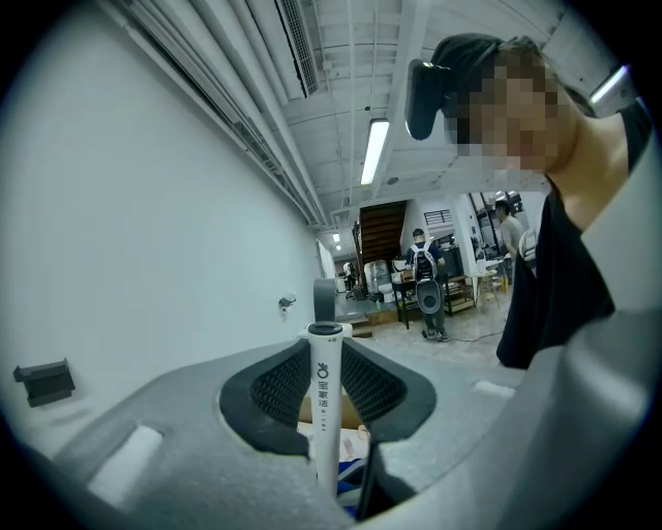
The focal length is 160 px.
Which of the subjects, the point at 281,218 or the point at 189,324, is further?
the point at 281,218

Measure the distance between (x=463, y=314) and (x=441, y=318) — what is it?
115.6 cm

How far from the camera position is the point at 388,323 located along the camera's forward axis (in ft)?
10.263

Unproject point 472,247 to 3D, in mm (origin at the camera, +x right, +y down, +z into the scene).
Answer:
(3390, -327, 2861)

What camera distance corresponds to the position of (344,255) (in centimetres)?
451.6

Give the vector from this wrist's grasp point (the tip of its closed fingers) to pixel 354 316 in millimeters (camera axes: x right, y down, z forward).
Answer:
(611, 1174, 3274)

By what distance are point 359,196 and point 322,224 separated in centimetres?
112.1

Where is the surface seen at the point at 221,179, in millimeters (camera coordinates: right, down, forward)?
(-823, -648, 1008)

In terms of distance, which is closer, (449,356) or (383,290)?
(449,356)

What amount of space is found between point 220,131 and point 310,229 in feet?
10.321

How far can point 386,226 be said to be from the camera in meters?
4.094

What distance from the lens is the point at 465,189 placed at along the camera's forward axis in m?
2.987

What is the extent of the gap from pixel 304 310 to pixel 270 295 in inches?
41.41

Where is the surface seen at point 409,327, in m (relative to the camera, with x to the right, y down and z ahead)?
(1.572, 1.258, 2.655)

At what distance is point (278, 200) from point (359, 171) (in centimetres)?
148.5

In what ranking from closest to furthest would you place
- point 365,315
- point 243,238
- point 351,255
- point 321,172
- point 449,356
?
1. point 243,238
2. point 449,356
3. point 321,172
4. point 365,315
5. point 351,255

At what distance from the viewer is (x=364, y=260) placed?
14.499 feet

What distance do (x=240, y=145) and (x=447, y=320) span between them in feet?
13.019

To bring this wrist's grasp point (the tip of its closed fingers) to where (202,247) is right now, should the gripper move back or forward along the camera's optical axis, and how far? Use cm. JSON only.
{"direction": "forward", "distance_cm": 66.9}

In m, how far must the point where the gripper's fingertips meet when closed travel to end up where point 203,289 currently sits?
0.945

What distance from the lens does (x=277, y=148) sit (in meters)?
1.301

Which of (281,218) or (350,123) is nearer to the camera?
(350,123)

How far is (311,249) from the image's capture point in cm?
396.3

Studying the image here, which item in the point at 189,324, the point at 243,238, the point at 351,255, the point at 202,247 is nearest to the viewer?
the point at 189,324

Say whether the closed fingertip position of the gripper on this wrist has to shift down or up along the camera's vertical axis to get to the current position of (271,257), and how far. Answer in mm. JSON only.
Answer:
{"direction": "up", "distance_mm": 106}

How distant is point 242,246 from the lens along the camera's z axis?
46.96 inches

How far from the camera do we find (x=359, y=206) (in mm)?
3435
